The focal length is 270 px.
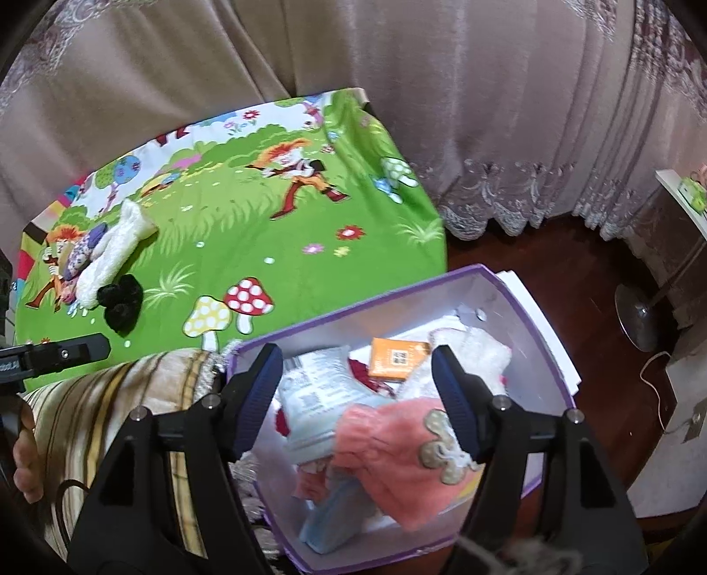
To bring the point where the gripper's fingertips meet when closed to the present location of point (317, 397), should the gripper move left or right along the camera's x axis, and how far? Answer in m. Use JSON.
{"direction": "left", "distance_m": 0.037}

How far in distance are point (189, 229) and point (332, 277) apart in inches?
10.09

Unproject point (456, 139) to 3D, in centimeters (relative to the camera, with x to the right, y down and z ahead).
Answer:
(30.4, -41.5, 72.2)

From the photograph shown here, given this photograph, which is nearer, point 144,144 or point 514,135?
point 144,144

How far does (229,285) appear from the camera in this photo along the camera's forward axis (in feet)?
0.98

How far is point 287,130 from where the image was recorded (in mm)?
551

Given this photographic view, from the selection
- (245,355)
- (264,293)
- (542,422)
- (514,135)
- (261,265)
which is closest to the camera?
(542,422)

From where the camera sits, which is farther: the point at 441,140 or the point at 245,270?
the point at 441,140

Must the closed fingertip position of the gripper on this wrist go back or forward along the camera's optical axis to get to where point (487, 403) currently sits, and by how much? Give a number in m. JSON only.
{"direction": "back", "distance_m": 0.054}

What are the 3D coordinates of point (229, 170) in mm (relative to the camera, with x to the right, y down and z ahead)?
(-256, -210, 474)

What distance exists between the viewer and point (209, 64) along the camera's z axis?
16.66 inches

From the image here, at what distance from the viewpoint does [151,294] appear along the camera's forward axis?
29.3cm

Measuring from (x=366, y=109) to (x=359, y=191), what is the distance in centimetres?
15.1

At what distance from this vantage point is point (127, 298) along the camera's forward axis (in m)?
0.26

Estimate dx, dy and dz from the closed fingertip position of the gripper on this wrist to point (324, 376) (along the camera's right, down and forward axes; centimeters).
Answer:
(-3.3, 6.2, 12.2)

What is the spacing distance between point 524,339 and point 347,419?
0.21 m

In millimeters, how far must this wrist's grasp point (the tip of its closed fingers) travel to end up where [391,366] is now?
203

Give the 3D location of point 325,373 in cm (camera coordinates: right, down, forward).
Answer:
(-3.1, 9.7, 25.4)

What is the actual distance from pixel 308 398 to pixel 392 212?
0.25 metres

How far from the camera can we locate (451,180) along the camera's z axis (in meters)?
0.84

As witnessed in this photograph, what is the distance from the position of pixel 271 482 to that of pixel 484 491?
0.778 feet

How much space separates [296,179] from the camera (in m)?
0.43

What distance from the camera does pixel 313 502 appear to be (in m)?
0.22

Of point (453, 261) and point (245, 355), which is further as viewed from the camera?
point (453, 261)

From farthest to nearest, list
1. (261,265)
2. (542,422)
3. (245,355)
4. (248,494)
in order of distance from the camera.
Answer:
1. (261,265)
2. (245,355)
3. (248,494)
4. (542,422)

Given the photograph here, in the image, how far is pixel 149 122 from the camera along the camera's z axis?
1.533 feet

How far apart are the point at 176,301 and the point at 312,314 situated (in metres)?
0.18
